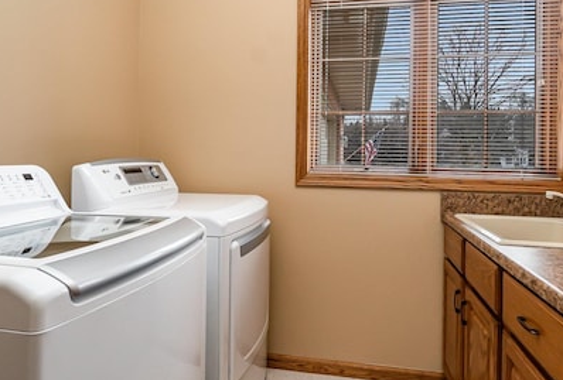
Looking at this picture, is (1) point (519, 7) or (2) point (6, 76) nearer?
(2) point (6, 76)

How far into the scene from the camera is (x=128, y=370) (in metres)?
0.89

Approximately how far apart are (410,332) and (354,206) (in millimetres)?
727

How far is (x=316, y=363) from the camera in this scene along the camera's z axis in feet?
7.40

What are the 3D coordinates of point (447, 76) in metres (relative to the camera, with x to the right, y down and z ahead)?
(0.91, -0.62, 2.05)

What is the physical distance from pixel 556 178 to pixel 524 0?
95 centimetres

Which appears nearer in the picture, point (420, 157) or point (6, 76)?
point (6, 76)

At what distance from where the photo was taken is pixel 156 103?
2357 millimetres

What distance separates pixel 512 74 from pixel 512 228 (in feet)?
2.67

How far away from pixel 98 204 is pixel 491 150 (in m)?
1.94

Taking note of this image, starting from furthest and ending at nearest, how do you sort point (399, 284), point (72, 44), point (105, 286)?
point (399, 284) → point (72, 44) → point (105, 286)

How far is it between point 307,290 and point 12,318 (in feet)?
5.67

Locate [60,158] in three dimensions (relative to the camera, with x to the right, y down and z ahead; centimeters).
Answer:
(-103, -15, 181)

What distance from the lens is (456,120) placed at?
6.76 feet

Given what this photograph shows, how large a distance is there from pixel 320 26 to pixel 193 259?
5.23 feet

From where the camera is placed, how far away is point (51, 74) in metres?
1.70

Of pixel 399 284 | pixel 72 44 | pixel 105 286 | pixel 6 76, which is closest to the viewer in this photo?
pixel 105 286

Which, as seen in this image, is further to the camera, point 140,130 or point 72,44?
point 140,130

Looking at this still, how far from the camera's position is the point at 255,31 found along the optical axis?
86.0 inches

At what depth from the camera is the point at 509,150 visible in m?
2.02

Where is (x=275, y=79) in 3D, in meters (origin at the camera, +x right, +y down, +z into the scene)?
(-0.03, -0.65, 2.18)

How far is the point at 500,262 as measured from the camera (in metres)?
1.20

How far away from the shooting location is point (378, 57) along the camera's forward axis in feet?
6.96
